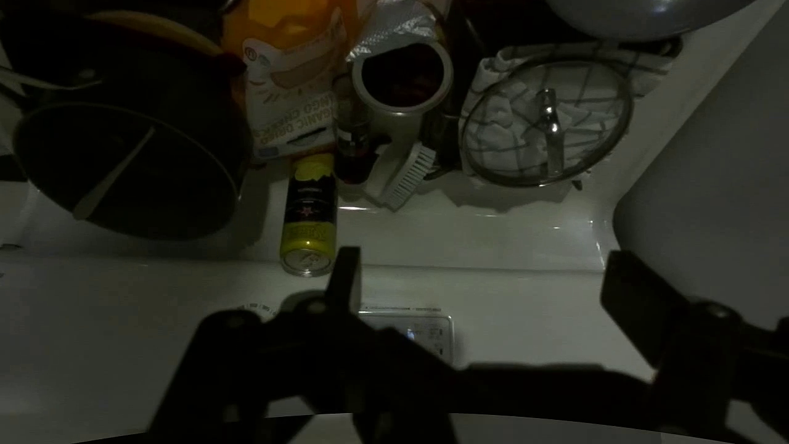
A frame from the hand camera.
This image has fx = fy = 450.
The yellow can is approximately 5.5 cm in width.
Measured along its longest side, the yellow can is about 13.9 cm.
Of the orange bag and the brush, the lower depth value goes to the orange bag.
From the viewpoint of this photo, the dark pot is 42.0 cm away.
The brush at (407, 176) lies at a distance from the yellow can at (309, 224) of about 12.9 cm.
